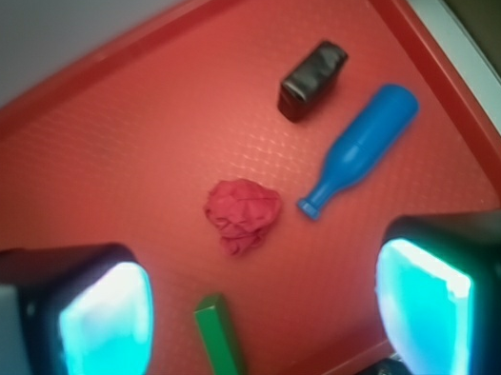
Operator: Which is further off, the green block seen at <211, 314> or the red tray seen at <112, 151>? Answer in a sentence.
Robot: Of the green block seen at <211, 314> and the red tray seen at <112, 151>, the one farther from the camera is the red tray.
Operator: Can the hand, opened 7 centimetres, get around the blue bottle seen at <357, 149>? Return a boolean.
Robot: True
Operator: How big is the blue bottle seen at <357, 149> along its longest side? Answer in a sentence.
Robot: Judging from the image, the blue bottle seen at <357, 149> is about 11.0 centimetres long.
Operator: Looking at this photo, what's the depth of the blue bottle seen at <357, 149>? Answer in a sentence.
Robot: The camera sees the blue bottle seen at <357, 149> at a depth of 21.0 centimetres.
